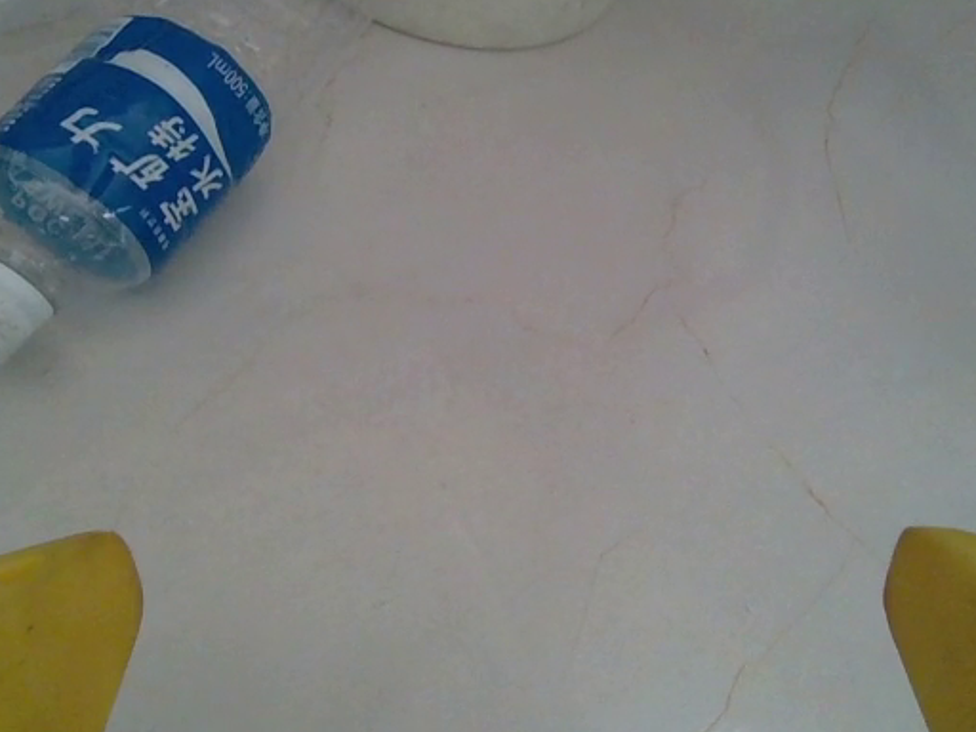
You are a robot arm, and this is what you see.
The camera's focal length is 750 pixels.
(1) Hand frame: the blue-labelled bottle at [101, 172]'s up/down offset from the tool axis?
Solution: 0.013 m up
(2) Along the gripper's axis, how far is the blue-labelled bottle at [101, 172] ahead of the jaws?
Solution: 0.127 m
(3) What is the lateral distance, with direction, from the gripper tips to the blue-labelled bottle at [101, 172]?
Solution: 0.111 m to the left
